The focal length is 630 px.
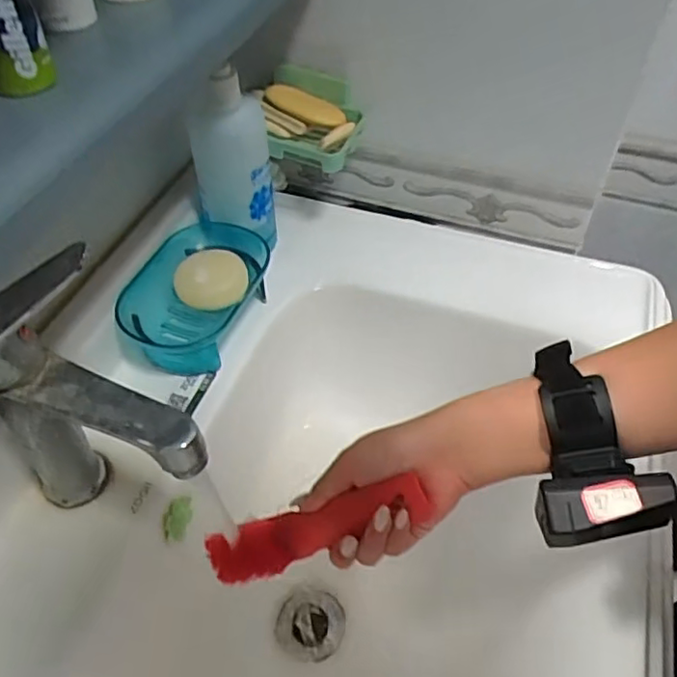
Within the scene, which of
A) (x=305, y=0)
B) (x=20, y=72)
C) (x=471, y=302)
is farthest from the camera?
(x=471, y=302)

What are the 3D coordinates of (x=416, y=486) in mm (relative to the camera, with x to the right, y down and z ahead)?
(46, 88, 375)

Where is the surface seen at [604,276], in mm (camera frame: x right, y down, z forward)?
(268, -63, 634)

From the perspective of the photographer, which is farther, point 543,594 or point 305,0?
point 305,0

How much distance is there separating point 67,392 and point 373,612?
33.3 centimetres

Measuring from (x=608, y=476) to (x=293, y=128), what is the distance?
1.441 ft

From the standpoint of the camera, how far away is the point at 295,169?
0.72 m

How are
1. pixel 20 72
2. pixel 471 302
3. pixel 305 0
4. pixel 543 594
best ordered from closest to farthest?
pixel 20 72 → pixel 543 594 → pixel 305 0 → pixel 471 302

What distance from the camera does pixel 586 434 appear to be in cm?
34.6

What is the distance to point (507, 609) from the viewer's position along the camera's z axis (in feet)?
1.65

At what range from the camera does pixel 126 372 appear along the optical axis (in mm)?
564

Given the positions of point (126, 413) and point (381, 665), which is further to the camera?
point (381, 665)

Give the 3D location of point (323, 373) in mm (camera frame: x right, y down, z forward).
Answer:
(-15, 36, 645)

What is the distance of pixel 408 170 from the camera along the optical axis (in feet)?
2.22

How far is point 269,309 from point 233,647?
0.993ft

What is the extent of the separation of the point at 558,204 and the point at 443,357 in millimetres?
193

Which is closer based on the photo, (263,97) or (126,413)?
(126,413)

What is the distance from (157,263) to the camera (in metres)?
0.58

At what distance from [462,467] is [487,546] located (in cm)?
18.7

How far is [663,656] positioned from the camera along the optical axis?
402 mm

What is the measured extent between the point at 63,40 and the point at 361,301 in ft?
1.07

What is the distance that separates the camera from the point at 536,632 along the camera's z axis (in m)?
0.49

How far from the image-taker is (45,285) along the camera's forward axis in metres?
0.34
